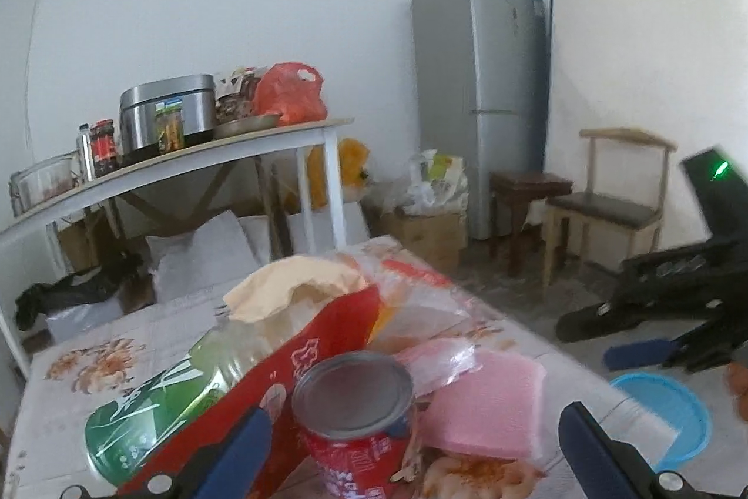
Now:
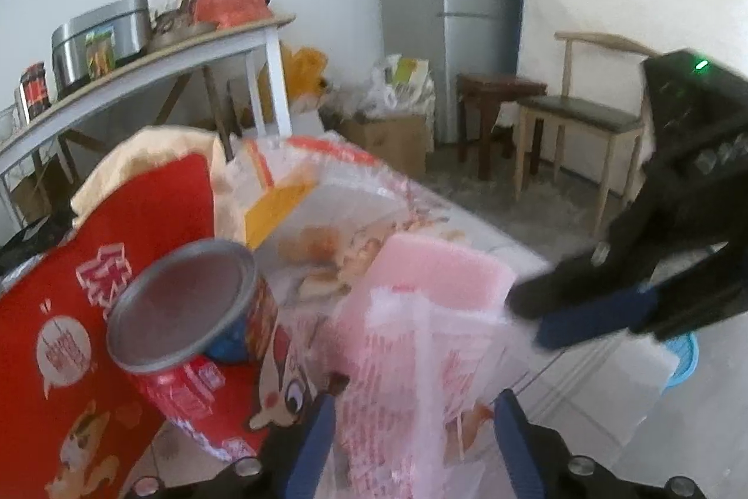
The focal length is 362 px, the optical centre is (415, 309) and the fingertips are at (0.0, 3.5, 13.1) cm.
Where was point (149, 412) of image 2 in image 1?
[288, 461]
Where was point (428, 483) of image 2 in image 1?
out of view
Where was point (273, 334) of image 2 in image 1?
[416, 422]
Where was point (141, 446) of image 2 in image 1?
[274, 487]
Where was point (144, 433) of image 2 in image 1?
[277, 477]
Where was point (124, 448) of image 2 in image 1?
[264, 486]
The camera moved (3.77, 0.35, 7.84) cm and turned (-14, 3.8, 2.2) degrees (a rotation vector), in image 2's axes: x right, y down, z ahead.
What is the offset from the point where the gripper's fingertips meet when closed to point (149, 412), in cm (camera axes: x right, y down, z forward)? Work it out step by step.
In image 1: (288, 461)
Lens distortion: too large to triangulate
Depth ≈ 14.6 cm
Right of the camera ≈ -14.0 cm
Down from the camera ≈ 5.4 cm
Offset = (right, down, depth) - fingertips = (-14.0, 5.4, 14.6) - (0.0, 3.5, 13.1) = (-14.0, 1.9, 1.5) cm
Would closing now pinch that exact spot? no
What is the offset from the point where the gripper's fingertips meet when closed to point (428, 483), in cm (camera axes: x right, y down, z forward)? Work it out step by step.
In image 1: out of view, so can't triangulate
Depth ≈ 13.4 cm
Right of the camera ≈ 0.5 cm
Down from the camera ≈ 7.0 cm
Offset = (right, down, depth) - fingertips = (0.5, 7.0, 13.4) - (0.0, 3.5, 13.1) = (0.5, 3.5, 0.3) cm
Would closing now pinch that exact spot? no
